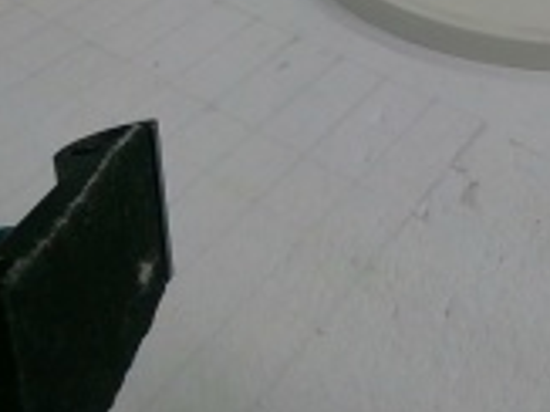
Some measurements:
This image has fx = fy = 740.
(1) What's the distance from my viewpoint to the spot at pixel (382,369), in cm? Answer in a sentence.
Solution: Seen from the camera, the spot at pixel (382,369) lies at a depth of 18.1 centimetres.
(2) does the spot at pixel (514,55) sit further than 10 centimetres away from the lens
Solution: Yes
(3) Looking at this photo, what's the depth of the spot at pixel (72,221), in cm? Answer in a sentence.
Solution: The camera sees the spot at pixel (72,221) at a depth of 7.8 centimetres.
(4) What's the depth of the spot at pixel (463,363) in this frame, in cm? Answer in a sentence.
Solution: Measured from the camera, the spot at pixel (463,363) is 18.1 centimetres away.
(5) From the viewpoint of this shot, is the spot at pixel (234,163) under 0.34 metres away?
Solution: Yes
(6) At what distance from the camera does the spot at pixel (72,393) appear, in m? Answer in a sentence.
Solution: The spot at pixel (72,393) lies at roughly 0.078 metres from the camera.
